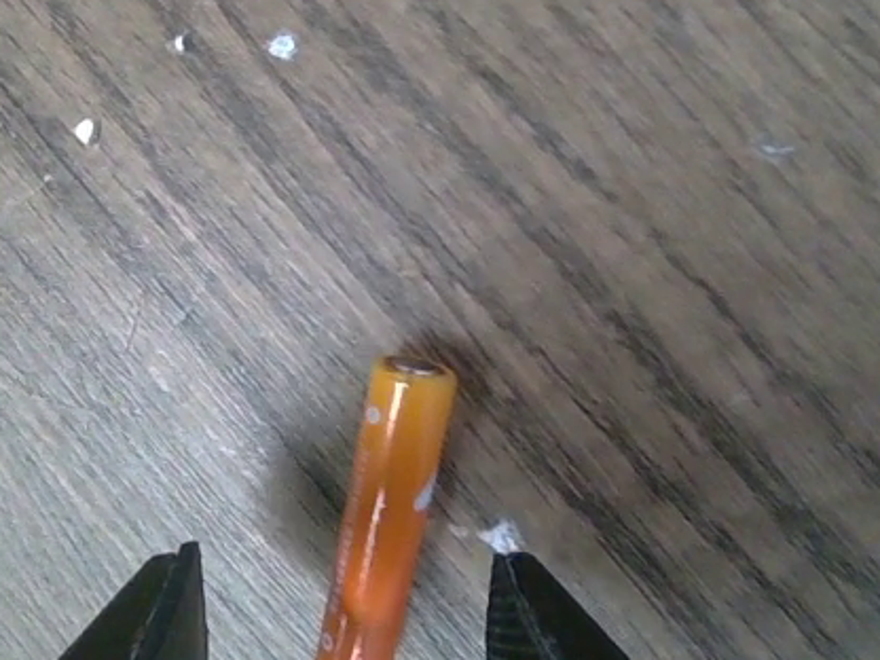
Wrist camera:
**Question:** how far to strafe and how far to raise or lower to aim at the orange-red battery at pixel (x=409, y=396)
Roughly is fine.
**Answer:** Go 0 cm to the right and 2 cm up.

